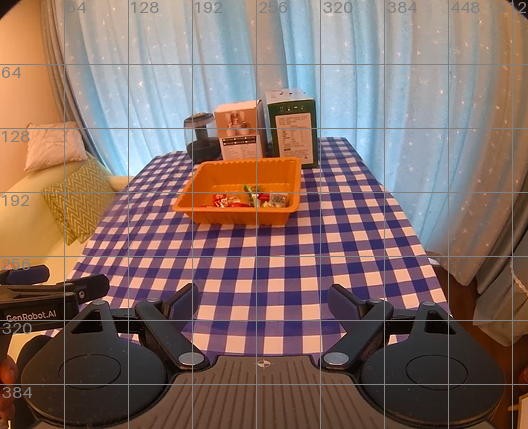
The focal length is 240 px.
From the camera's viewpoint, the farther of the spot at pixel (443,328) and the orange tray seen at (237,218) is the orange tray seen at (237,218).
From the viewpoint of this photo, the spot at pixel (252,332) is 34.8 centimeters away.
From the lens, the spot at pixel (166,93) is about 99.0 centimeters away.
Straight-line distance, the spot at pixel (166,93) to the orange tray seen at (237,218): 88.0 centimeters.
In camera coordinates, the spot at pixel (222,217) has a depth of 52.4 centimeters.
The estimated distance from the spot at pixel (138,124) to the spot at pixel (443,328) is 147.1 centimeters.
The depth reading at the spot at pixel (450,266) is 112.6 centimeters.
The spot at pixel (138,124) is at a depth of 116.8 centimeters.
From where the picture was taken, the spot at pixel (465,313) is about 95.4 centimeters away.
